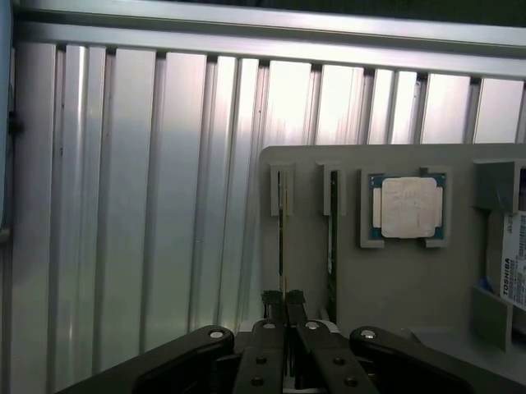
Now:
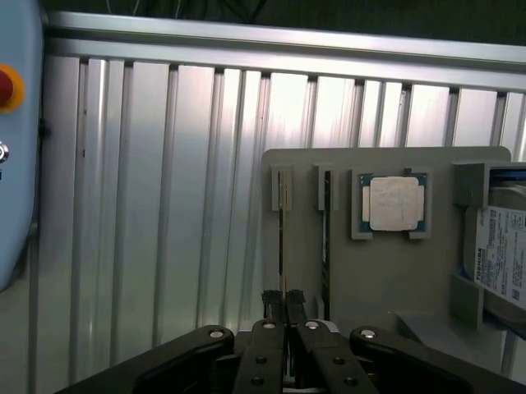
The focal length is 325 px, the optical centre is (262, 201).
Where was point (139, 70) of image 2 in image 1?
[122, 58]
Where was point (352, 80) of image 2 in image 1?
[360, 69]
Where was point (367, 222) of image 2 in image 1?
[379, 229]
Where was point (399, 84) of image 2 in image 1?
[414, 74]
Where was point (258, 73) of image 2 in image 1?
[255, 61]
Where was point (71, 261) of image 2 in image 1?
[48, 271]
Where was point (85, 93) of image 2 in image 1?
[63, 84]
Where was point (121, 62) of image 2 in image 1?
[102, 49]
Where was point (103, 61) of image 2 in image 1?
[82, 48]
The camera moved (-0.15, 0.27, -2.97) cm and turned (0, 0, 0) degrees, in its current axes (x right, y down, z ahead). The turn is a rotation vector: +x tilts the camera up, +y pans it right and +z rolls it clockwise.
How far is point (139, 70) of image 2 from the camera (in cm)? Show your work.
In image 1: (122, 58)
Lens distortion: small
Corrected for the turn = (122, 58) rotated by (0, 0, 0) degrees = (122, 58)
Disparity in x = 122 − 139 = -17 px
Pixels from centre = 122 − 262 = -140 px
Depth = (focal length × move right − pixels from centre × move ahead) ÷ disparity = (325 × (-0.15) − (-140) × (-2.97)) ÷ (-17) = (-48.75 − 415.8) ÷ (-17) = -464.55 ÷ (-17) = 27.3 cm
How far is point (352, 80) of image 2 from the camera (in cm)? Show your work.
In image 1: (360, 69)
Lens distortion: small
Corrected for the turn = (360, 69) rotated by (0, 0, 0) degrees = (360, 69)
Disparity in y = 69 − 80 = -11 px
Pixels from centre = 69 − 201 = -132 px
Depth = (focal length × move down − pixels from centre × move ahead) ÷ disparity = (325 × 0.27 − (-132) × (-2.97)) ÷ (-11) = (87.75 − 392.04) ÷ (-11) = -304.29 ÷ (-11) = 27.7 cm
